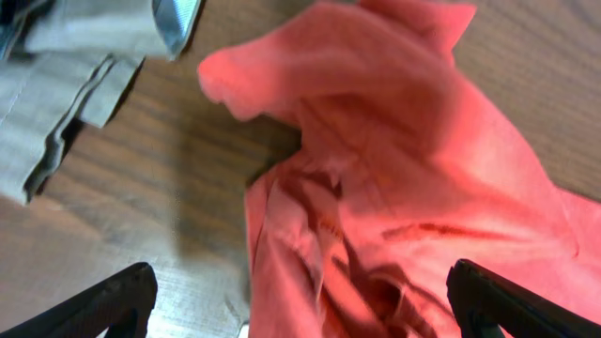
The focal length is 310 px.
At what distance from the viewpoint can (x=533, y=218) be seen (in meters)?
0.17

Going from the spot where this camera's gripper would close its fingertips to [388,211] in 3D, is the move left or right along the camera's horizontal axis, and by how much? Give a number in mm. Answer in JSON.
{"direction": "right", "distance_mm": 45}

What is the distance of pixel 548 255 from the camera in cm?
18.4

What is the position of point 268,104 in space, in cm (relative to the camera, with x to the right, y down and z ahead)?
(-1.7, -3.2, 14.8)

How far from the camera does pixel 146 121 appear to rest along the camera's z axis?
0.486 feet

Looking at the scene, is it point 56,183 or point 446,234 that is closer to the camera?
point 56,183

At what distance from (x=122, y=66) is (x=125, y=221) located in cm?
7.2

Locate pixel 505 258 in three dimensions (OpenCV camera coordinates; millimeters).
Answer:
(120, 53, 179)

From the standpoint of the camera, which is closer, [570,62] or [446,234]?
[446,234]

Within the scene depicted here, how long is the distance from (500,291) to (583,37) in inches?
9.03

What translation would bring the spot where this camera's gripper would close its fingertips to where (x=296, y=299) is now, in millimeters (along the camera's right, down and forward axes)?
(-2, 23, 38)

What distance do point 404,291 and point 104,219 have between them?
0.514 feet

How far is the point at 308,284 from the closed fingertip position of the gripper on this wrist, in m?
0.05

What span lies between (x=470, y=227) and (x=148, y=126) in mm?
174

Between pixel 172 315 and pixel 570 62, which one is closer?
pixel 172 315

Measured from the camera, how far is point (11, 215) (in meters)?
0.14

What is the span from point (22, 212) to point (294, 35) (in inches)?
5.87

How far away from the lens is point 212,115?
155 mm

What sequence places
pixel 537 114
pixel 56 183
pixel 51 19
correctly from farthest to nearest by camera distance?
1. pixel 537 114
2. pixel 56 183
3. pixel 51 19

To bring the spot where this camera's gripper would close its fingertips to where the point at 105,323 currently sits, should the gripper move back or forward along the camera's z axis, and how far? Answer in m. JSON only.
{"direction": "back", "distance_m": 0.024}

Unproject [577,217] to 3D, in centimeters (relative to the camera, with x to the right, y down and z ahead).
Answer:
(18.0, 3.1, 19.7)

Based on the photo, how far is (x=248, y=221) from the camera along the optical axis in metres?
0.15

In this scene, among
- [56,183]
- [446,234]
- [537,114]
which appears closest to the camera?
[56,183]

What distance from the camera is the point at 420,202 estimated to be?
155mm

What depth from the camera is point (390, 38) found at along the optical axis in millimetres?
141

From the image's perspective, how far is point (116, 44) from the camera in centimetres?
12.0

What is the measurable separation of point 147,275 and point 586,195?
10.44 inches
